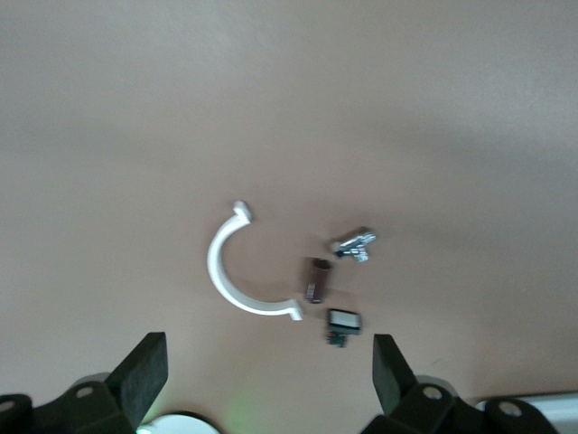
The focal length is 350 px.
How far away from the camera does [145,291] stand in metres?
0.557

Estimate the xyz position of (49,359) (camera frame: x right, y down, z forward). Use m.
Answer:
(-0.440, 0.251, 0.628)

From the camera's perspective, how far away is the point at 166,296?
55.7 cm

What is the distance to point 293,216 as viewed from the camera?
491mm

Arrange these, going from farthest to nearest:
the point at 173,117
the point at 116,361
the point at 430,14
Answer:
1. the point at 116,361
2. the point at 173,117
3. the point at 430,14

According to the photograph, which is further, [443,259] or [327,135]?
[443,259]

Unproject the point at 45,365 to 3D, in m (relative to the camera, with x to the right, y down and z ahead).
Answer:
(-0.451, 0.265, 0.635)

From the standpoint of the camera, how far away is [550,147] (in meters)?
0.433

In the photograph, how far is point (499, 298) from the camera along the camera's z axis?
20.45 inches

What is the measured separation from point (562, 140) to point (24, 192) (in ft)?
2.388

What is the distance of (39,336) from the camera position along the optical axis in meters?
0.609

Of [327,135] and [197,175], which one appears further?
[197,175]

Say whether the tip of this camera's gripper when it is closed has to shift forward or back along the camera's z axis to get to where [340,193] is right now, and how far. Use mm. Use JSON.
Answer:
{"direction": "forward", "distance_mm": 310}

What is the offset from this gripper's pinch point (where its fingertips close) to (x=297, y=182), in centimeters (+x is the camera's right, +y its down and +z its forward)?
(1.8, -11.4, 30.7)

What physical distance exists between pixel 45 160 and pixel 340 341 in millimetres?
504

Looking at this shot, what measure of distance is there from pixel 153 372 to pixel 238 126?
1.177ft

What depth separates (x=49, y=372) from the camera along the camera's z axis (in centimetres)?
64.1

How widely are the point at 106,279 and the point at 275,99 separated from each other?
0.388 meters

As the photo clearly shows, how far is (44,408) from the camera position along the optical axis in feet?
0.341

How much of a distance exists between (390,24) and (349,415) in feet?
2.042

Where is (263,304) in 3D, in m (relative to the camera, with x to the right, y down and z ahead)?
(-0.044, 0.129, 0.543)

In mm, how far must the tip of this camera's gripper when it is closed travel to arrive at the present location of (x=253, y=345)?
449

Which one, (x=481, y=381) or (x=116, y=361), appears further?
(x=116, y=361)

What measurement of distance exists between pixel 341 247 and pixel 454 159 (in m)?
0.185

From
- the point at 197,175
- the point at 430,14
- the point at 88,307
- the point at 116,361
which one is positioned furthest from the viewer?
the point at 116,361

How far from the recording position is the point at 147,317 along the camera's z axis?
1.893 feet

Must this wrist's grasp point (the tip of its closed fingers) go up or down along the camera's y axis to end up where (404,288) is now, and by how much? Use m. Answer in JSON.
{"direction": "down", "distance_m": 0.040}
